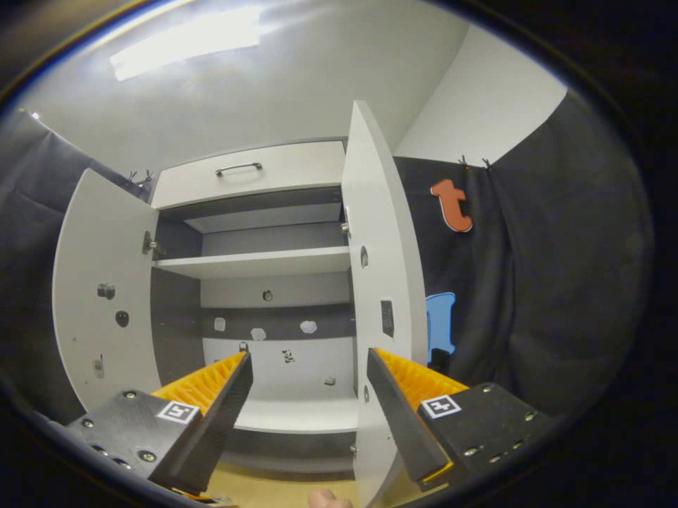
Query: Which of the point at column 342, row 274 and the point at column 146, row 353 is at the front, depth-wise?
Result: Closer: the point at column 146, row 353
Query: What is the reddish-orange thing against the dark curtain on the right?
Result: A letter t
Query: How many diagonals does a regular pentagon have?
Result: A regular pentagon has five diagonals.
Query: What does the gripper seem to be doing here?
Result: Opening or closing cabinet doors
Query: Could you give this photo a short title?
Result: Gripper facing an open cabinet
